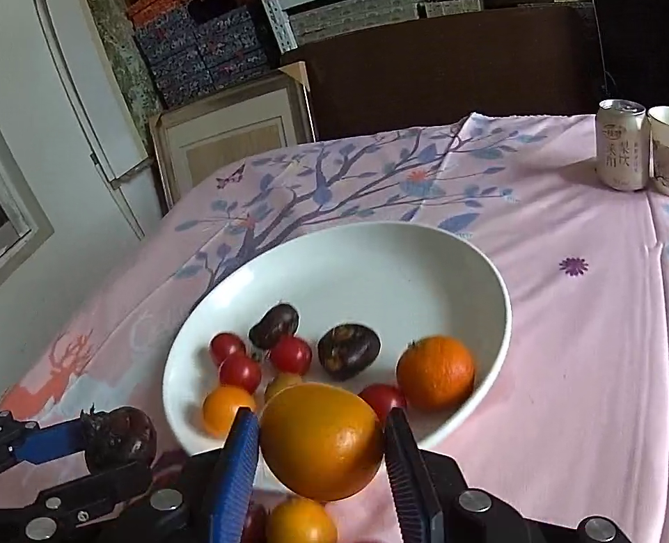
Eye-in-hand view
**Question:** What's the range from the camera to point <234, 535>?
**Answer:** 7.6 cm

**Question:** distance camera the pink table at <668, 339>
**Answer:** 23.1 cm

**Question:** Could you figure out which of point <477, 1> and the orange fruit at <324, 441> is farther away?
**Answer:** Point <477, 1>

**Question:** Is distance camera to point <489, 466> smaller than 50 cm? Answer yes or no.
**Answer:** Yes

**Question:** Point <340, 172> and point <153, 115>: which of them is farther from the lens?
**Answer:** Point <153, 115>

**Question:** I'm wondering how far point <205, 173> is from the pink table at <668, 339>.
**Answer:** 146.4 cm

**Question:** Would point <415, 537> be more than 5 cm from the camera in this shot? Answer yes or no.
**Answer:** Yes

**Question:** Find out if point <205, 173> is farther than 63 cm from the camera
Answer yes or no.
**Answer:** Yes

